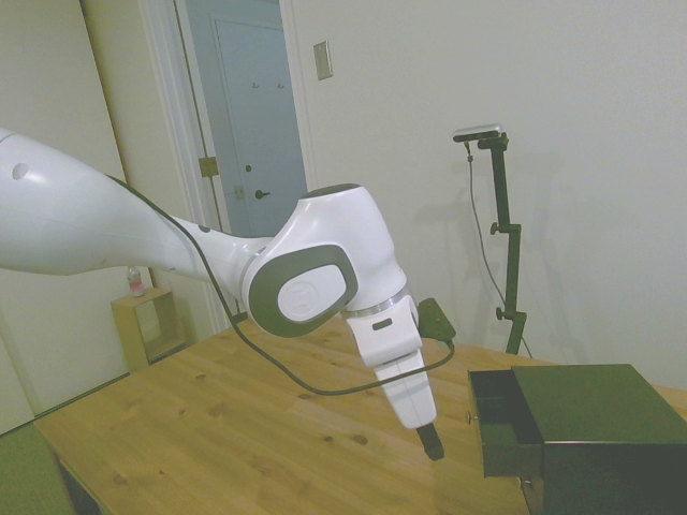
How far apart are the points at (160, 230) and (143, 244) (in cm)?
2.4
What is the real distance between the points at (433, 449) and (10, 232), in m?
0.465
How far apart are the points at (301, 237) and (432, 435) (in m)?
0.274
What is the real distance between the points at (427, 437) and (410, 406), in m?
0.092
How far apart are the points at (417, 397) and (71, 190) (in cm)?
35.6
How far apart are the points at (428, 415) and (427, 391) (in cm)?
2.7
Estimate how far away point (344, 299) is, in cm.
42.1
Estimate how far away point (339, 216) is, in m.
0.424
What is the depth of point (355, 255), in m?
0.433
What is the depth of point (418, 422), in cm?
42.6
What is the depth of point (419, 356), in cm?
42.4
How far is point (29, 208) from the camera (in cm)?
31.3
